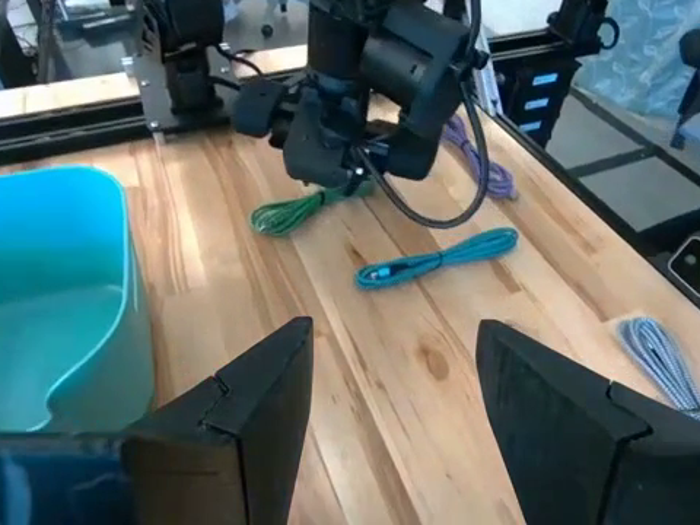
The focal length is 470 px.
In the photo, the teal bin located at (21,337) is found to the left of the gripper.
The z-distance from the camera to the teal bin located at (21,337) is three hundred seventy-nine millimetres.
